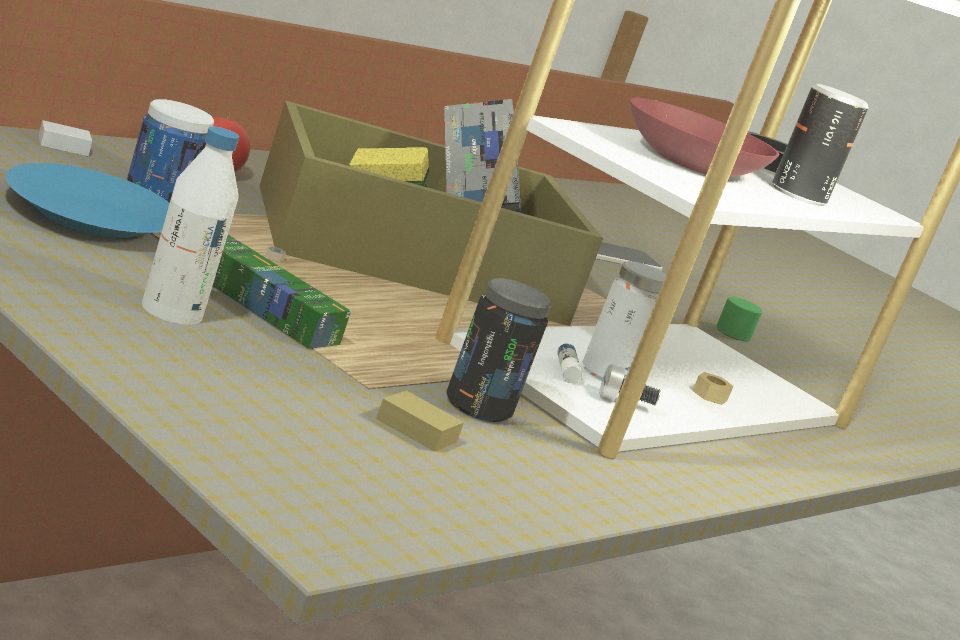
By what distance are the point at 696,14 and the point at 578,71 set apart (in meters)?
0.35

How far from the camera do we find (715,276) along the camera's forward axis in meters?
1.99

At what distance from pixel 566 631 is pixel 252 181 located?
46.40 inches

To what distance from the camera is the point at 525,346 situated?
1470 millimetres

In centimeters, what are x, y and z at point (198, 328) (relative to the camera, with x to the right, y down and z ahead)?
(-27.5, 0.8, 147.0)

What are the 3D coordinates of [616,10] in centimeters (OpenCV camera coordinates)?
(37.1, -84.2, 409.3)

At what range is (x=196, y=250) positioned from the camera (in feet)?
4.72

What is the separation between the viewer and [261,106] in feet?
7.37

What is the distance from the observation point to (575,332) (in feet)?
5.95

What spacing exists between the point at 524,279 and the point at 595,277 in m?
0.32

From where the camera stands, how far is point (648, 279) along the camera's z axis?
163.8 centimetres

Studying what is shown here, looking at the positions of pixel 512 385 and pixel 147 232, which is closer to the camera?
pixel 512 385

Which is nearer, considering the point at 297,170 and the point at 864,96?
the point at 297,170

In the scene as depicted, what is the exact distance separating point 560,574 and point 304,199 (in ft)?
4.74

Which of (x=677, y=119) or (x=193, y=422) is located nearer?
(x=193, y=422)

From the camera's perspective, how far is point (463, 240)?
1.80m

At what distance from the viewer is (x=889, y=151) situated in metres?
4.07

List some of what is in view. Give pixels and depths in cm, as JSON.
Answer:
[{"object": "sponge", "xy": [394, 163], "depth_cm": 181.9}, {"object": "block", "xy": [420, 420], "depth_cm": 138.8}]
